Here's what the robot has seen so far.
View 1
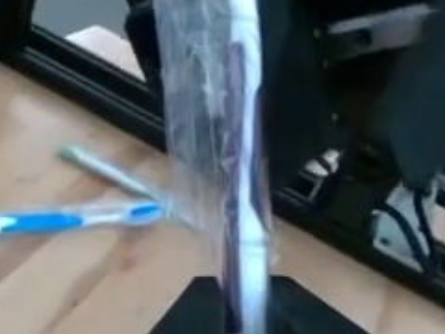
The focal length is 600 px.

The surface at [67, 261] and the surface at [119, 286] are 1.6 inches apart.
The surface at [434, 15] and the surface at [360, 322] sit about 14.6 inches from each other.
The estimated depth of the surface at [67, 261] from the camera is 15.9 inches.
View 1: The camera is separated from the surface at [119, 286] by 15.9 inches.
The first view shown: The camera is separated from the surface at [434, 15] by 5.4 inches.
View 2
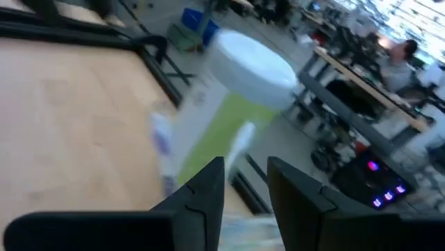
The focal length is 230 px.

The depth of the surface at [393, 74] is 86.9 inches.
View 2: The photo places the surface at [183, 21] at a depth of 123.4 inches.
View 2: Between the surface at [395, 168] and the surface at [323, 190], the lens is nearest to the surface at [323, 190].
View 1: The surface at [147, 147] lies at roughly 22.4 inches from the camera.
